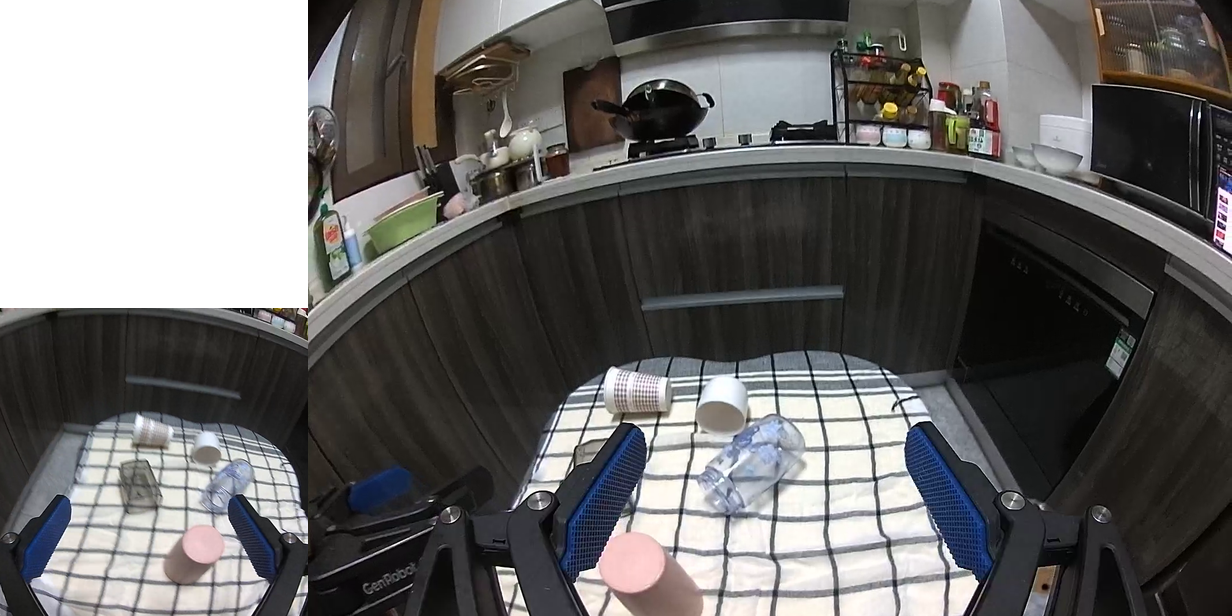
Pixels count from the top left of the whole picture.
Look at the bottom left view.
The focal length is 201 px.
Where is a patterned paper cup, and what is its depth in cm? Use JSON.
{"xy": [152, 433], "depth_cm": 47.5}
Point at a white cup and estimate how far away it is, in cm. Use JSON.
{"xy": [205, 448], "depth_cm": 43.6}
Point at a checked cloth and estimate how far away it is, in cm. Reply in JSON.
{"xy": [113, 578], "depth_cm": 26.3}
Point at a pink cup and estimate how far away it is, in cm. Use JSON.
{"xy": [192, 554], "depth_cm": 21.4}
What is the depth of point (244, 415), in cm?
100.3
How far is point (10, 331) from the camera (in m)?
0.514
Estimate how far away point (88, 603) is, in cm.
22.3
